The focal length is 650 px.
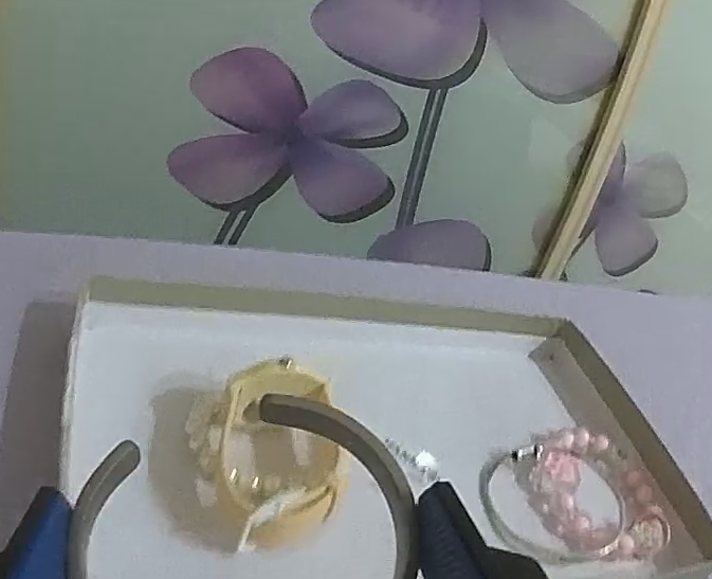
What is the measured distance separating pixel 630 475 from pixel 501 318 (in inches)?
4.91

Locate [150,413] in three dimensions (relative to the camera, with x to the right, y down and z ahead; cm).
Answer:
(-9.1, 5.5, 27.6)

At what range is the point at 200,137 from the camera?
0.720 metres

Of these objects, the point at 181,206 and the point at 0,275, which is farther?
the point at 181,206

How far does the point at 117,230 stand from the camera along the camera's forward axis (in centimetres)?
75.7

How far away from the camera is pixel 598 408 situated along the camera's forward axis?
1.219 ft

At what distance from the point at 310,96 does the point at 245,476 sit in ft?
1.839

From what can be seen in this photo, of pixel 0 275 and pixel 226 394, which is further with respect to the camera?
pixel 0 275

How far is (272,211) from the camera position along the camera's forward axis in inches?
31.76

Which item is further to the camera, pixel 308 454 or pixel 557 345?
pixel 557 345

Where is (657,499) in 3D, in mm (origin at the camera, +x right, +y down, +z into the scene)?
(169, 109, 315)

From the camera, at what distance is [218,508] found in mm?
244

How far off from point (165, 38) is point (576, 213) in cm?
62.1

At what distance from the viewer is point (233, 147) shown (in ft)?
2.434

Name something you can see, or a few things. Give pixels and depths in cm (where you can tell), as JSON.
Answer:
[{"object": "pink bead bracelet", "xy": [589, 484]}, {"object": "yellow watch", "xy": [268, 468], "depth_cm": 26.9}, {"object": "white-lined jewelry tray", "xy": [315, 308], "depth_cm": 35.3}, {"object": "thin silver bangle", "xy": [510, 524]}]

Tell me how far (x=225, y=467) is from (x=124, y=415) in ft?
0.211

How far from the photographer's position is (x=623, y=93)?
831 millimetres

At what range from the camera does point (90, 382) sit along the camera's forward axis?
280 mm
